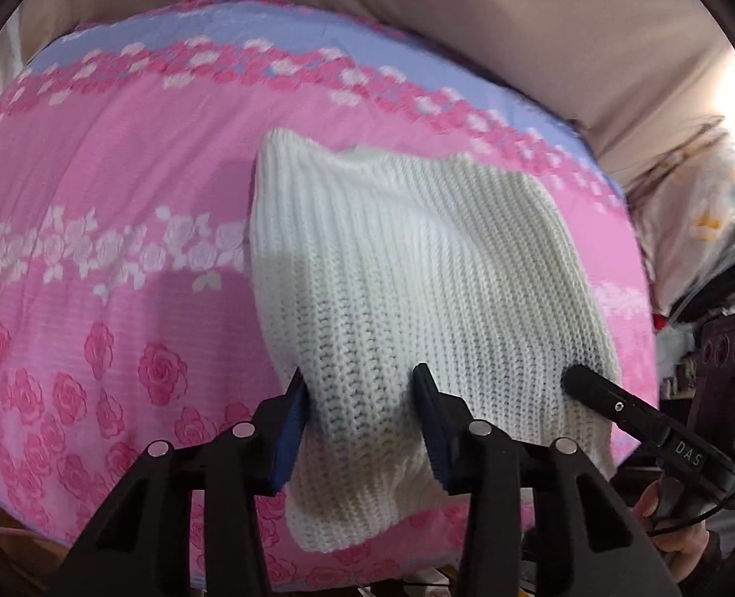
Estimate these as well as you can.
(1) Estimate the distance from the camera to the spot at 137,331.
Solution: Roughly 0.157 m from the viewpoint.
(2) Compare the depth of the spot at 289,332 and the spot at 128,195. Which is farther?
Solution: The spot at 128,195 is deeper.
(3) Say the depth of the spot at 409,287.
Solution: Looks like 0.144 m.
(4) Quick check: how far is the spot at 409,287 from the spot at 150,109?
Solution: That's roughly 0.307 m.
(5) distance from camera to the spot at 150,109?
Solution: I'd estimate 0.196 m.
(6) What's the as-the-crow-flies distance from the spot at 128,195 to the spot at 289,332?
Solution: Just about 0.195 m.
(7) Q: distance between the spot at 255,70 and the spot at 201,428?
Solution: Best guess: 0.363 m.
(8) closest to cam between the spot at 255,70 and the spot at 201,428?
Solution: The spot at 201,428 is nearer.
